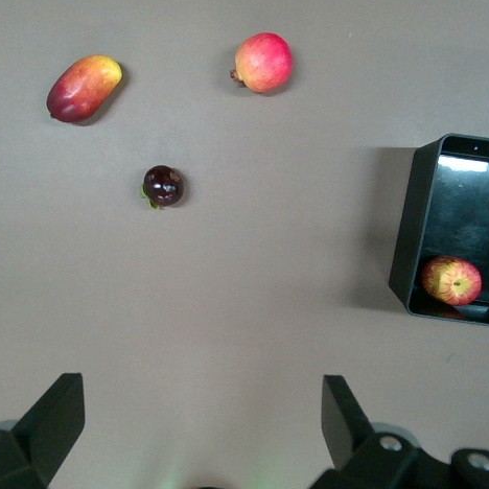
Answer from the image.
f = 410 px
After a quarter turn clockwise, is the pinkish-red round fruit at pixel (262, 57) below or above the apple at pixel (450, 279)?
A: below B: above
B: above
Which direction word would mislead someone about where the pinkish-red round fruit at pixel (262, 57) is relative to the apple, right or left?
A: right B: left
A: right
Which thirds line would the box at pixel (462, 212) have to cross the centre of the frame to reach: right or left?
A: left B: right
A: left
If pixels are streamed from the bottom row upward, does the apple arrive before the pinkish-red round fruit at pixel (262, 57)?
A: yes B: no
A: yes
